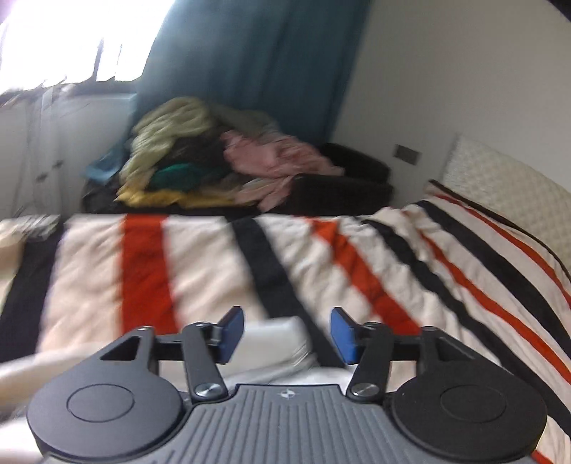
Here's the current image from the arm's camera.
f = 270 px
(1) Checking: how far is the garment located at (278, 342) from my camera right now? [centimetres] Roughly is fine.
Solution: 31 centimetres
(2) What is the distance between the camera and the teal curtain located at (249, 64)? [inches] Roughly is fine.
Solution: 51 inches
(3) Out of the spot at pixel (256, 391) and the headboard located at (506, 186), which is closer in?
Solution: the spot at pixel (256, 391)
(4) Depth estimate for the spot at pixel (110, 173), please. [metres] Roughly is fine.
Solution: 0.97 metres
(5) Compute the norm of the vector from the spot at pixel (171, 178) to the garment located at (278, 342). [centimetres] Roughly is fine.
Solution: 89 centimetres
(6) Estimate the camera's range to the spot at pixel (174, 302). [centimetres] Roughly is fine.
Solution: 32 centimetres
